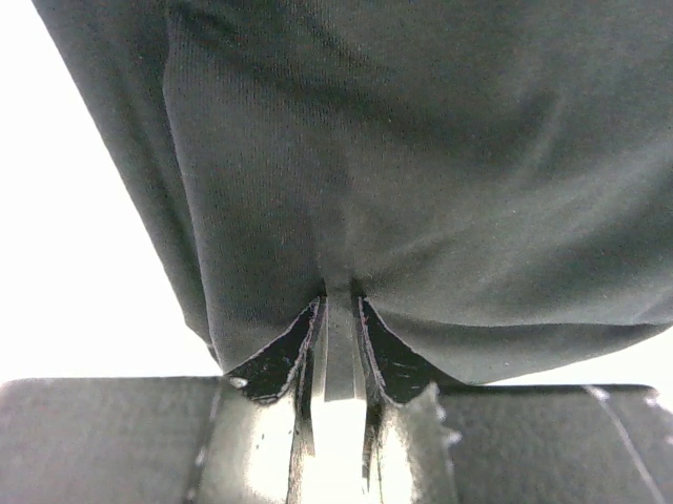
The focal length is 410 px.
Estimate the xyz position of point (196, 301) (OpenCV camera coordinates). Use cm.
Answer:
(-4.9, 1.6, 13.6)

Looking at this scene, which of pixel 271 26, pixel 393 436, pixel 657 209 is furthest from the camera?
pixel 657 209

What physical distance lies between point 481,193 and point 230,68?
69 millimetres

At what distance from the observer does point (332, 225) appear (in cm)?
11.6

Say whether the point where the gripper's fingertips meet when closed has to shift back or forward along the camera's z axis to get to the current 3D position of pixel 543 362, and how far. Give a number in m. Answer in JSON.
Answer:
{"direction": "forward", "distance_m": 0.054}

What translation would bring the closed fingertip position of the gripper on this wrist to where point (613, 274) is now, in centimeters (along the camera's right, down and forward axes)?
(10.2, -1.1, 0.1)

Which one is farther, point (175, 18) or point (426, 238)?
point (426, 238)

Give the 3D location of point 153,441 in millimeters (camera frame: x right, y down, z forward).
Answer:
(-14, 14, 31)

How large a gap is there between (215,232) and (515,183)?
0.082m

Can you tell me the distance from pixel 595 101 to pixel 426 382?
3.20 inches

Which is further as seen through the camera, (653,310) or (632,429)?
(653,310)

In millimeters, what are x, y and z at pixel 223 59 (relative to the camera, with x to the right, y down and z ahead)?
(-24, -40, 84)

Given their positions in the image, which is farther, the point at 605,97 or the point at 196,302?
the point at 196,302

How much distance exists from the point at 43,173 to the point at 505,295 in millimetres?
148

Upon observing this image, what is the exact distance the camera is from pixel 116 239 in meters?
0.114

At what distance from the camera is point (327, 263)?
5.01 inches

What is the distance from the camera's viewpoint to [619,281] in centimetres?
15.2

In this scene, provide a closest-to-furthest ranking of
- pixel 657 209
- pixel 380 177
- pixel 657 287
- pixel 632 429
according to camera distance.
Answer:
pixel 632 429
pixel 380 177
pixel 657 209
pixel 657 287

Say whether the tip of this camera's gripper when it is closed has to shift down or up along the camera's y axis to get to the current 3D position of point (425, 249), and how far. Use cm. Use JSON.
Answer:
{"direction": "up", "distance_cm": 2.0}

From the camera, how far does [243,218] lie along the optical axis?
0.359 feet

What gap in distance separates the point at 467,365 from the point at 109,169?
16.5cm

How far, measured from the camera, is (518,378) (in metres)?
0.213

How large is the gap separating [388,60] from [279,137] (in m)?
0.030

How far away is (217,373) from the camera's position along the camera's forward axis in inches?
6.78

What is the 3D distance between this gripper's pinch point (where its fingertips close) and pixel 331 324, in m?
0.008

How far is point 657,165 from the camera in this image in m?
0.119

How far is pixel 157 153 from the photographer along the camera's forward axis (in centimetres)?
9.8
